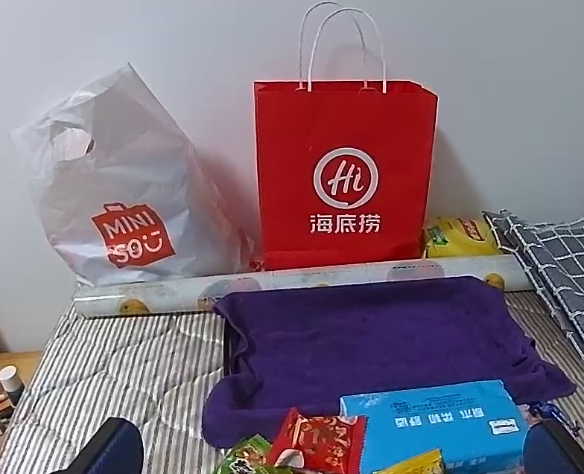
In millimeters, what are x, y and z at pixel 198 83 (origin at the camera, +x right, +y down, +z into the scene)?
(-140, -229, 645)

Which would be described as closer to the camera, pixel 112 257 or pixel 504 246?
pixel 112 257

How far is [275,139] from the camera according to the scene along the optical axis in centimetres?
56.8

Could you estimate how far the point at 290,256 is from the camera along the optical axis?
2.101 ft

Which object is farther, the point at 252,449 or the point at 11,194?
the point at 11,194

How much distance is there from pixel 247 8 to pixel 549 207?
0.639m

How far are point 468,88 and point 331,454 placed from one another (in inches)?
23.71

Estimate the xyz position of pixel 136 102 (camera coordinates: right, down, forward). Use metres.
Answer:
(-0.176, -0.155, 0.483)

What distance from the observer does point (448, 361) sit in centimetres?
48.3

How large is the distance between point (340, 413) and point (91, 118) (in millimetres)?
386

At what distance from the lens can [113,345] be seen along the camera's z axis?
0.531 meters

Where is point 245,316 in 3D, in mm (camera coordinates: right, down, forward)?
(-57, 96, 548)

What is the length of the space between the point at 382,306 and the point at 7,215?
25.20 inches

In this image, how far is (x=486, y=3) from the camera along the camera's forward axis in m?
0.618

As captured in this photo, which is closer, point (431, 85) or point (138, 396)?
point (138, 396)

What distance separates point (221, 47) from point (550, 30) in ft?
1.774

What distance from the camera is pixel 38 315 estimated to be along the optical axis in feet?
2.530

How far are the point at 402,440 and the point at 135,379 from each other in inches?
12.08

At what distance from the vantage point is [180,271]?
1.948ft

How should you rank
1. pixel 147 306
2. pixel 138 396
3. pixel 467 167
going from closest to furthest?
pixel 138 396
pixel 147 306
pixel 467 167

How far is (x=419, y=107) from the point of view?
21.54 inches

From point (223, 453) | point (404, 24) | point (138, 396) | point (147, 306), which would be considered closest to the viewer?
point (223, 453)

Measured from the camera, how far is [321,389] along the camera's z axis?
0.453 metres
